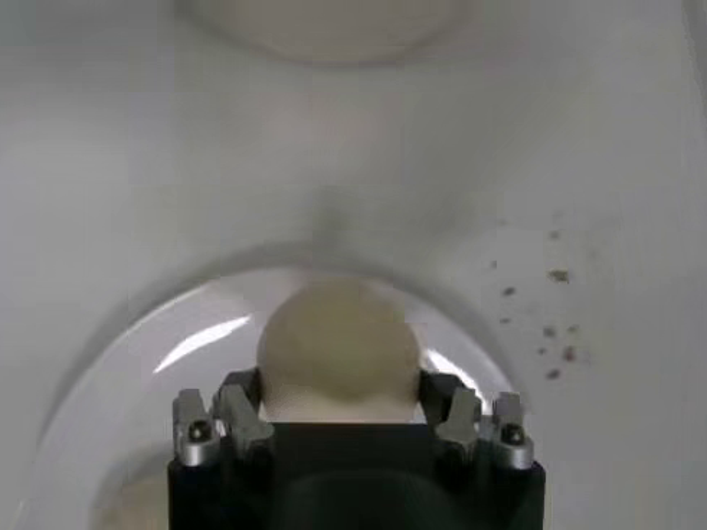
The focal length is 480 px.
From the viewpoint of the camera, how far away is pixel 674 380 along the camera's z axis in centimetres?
36.3

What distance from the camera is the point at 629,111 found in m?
0.402

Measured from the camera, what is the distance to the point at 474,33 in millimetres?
395

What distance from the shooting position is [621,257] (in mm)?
376

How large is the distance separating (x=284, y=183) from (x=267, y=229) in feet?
0.121

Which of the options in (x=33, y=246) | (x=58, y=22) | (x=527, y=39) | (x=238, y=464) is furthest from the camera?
(x=527, y=39)

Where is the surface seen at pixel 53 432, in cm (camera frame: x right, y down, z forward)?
(-17.5, 9.8, 26.3)

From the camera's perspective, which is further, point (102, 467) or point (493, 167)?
point (493, 167)

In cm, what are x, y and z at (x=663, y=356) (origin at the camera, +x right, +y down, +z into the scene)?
(22.6, 6.7, 36.5)

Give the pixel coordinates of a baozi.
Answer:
(337, 349)

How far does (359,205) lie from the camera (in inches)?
13.79

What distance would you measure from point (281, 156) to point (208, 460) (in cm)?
25.1

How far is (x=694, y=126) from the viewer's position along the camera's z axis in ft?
1.339

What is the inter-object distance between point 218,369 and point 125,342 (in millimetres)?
59

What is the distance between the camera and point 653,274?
0.377m

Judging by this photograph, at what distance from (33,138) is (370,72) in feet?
0.830

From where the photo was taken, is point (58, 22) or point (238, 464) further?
point (58, 22)

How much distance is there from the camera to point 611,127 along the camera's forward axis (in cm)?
39.6
